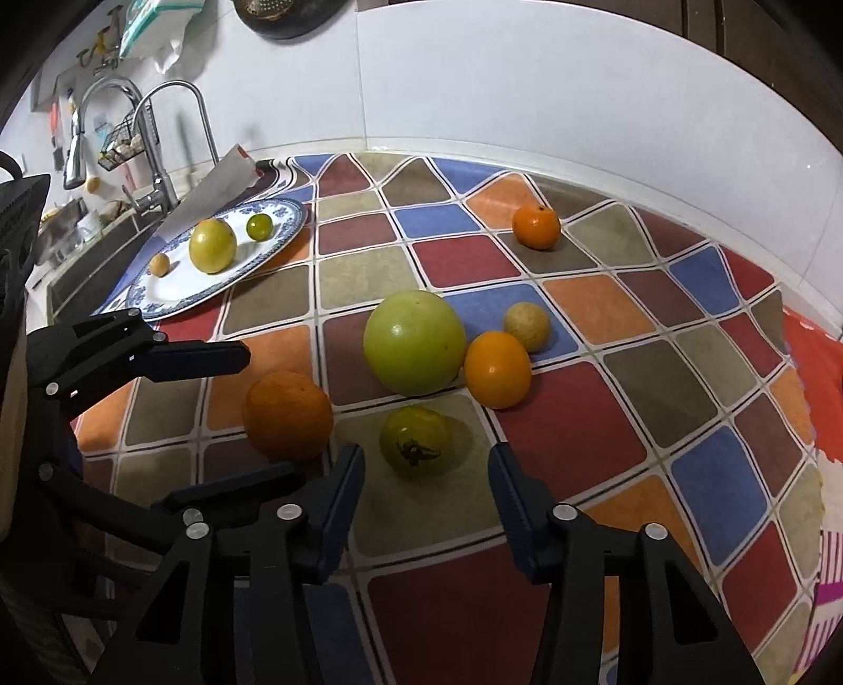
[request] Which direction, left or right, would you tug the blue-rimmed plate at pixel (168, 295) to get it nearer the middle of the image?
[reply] right
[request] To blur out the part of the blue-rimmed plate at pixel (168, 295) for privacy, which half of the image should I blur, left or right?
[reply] left
